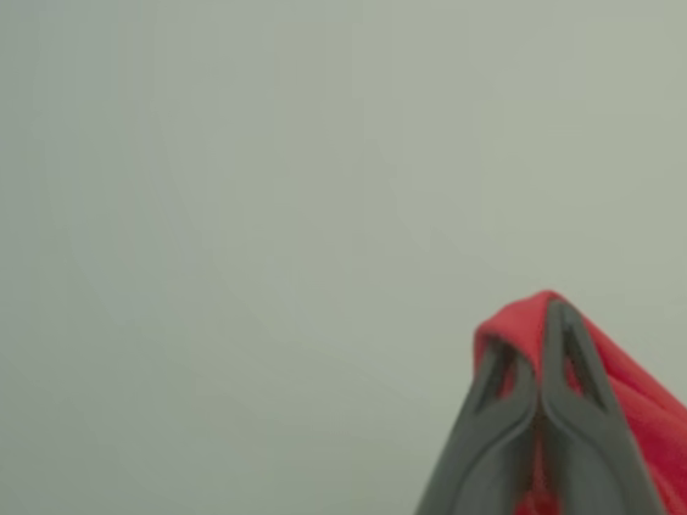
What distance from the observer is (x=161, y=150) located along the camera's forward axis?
0.54 metres

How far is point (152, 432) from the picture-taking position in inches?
22.64

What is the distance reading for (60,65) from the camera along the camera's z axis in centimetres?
53.7

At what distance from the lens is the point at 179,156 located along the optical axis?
54.4cm

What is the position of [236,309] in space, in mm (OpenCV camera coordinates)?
(-88, 46, 560)

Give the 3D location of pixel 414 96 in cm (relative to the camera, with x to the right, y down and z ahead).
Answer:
(6.2, -13.9, 53.3)

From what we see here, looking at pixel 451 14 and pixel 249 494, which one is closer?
pixel 451 14

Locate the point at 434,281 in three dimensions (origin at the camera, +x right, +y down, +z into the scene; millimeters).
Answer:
(82, 22, 553)

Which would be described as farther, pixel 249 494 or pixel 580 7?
pixel 249 494

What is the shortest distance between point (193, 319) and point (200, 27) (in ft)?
0.78

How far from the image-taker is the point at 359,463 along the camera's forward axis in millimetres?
578

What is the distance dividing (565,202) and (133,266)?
0.38m

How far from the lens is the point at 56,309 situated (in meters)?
0.56

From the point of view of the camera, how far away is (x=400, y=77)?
20.91 inches

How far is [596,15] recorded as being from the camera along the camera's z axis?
0.52 metres

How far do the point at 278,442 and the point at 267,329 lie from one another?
10.7cm

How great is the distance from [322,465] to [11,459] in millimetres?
255

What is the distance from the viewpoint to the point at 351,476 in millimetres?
579

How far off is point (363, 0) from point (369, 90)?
7.2cm

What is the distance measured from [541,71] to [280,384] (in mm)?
366
